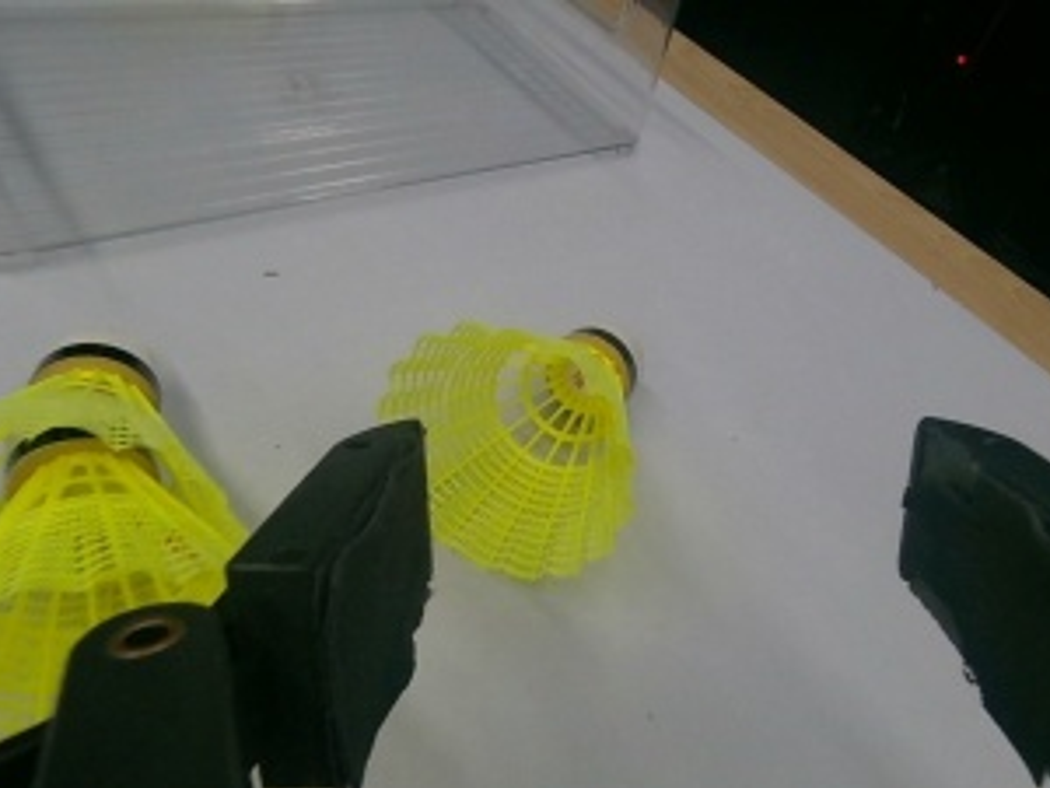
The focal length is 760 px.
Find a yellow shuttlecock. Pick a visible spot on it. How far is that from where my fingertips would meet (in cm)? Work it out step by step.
Where the fingertips would meet: at (660, 464), depth ~ 11.2 cm
Yellow shuttlecock: at (512, 394), depth ~ 21.5 cm
Forward = object depth - fingertip depth = 21.5 - 11.2 = 10.3 cm
Right of the fingertips ~ -3.4 cm
Down from the fingertips ~ -1.4 cm
Total distance = sqrt(forward**2 + right**2 + down**2) = sqrt(10.3**2 + (-3.4)**2 + (-1.4)**2) = 10.9 cm
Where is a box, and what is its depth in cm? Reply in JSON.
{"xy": [113, 117], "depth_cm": 27.3}
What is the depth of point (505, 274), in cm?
26.9
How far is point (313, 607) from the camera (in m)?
0.064
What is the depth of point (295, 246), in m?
0.253
